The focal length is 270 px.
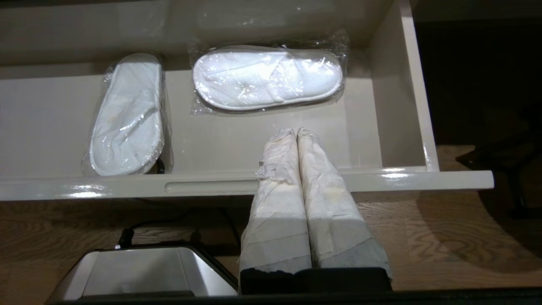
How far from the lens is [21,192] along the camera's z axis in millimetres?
352

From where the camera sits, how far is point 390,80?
1.463ft

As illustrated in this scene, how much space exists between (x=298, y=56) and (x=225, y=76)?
0.141 meters

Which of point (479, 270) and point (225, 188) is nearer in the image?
point (225, 188)

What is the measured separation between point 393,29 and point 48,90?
0.667 m

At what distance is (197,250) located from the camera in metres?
0.605

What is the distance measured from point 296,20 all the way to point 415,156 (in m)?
0.291

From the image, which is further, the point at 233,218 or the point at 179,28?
the point at 233,218

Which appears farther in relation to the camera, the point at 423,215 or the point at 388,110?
the point at 423,215

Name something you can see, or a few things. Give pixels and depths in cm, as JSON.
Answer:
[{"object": "slippers", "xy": [126, 114], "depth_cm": 46.4}]

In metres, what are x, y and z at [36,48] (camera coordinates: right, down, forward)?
(-0.452, -0.203, 0.516)

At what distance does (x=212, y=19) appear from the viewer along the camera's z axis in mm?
455

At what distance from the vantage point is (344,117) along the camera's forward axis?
520 millimetres

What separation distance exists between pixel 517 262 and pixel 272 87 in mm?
921

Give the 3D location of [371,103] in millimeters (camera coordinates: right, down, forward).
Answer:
(190, -99, 524)

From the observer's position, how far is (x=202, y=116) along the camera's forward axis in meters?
0.535

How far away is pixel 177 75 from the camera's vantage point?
0.557 metres

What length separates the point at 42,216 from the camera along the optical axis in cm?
89.0
